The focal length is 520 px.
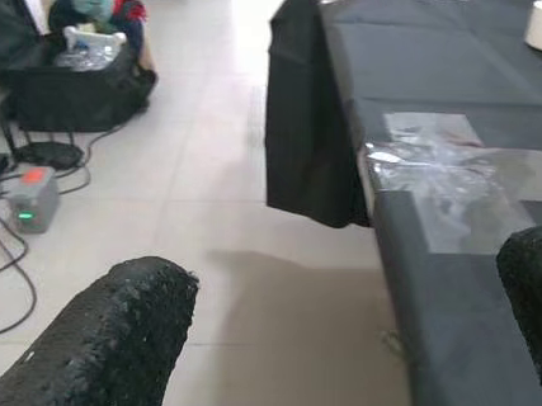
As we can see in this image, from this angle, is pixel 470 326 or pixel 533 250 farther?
pixel 470 326

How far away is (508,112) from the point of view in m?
0.347

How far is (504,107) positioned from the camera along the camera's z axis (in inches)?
13.92

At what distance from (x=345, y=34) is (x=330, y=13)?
0.088 m

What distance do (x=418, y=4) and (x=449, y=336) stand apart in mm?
509

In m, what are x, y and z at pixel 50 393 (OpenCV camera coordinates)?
(-0.025, 0.022, 0.062)

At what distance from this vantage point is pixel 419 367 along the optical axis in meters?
0.169

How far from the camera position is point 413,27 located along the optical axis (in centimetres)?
51.0

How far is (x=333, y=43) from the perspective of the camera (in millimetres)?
481

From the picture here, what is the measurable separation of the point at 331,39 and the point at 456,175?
26.4 cm

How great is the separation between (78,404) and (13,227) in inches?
58.24

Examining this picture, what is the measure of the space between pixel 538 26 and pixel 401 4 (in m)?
0.166

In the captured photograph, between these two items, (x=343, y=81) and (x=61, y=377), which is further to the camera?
(x=343, y=81)

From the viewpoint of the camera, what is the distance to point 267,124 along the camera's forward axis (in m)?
0.987

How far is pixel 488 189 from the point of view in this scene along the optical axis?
0.258m

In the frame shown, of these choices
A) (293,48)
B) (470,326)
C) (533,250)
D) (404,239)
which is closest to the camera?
(533,250)

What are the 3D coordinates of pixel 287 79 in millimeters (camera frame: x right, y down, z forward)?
(32, -214, 918)

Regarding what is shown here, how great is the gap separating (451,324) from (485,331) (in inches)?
0.46

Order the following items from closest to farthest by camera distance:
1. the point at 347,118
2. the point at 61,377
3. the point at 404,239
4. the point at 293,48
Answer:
the point at 61,377 → the point at 404,239 → the point at 347,118 → the point at 293,48

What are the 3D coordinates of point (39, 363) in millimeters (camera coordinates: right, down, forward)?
(-29, 20, 67)

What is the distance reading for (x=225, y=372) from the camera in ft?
3.271

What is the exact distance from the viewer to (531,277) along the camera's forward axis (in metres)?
0.087

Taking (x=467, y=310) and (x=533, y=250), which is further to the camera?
(x=467, y=310)
